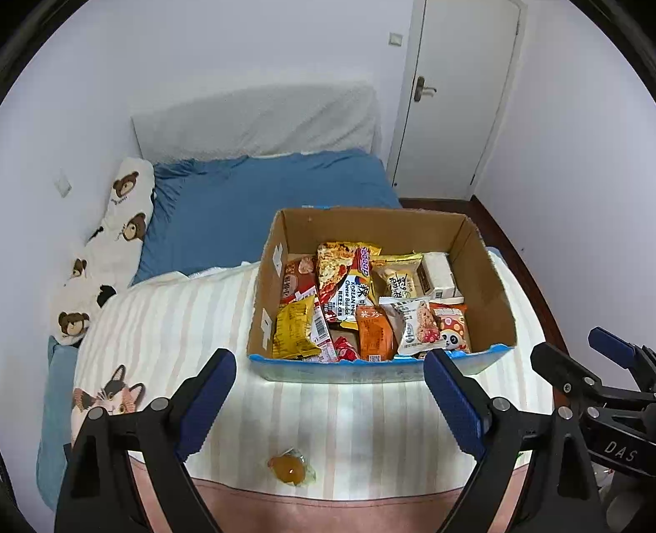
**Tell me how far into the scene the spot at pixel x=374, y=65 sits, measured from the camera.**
Approximately 114.1 centimeters.

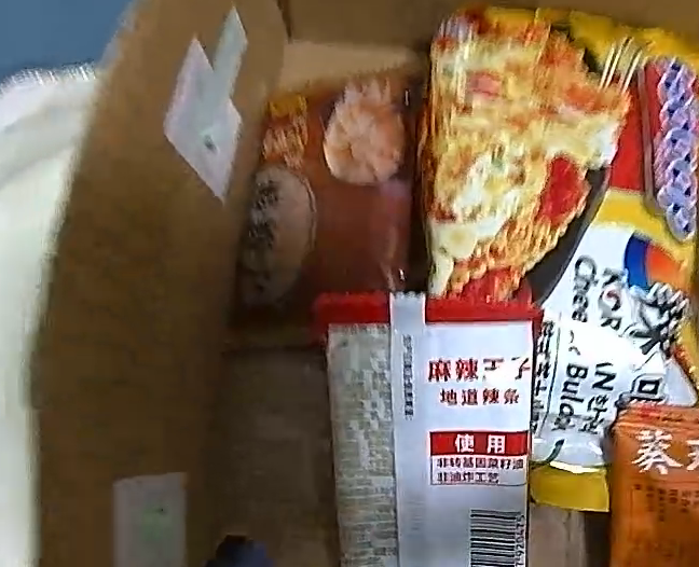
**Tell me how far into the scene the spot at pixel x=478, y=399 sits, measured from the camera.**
Approximately 17.1 centimeters.

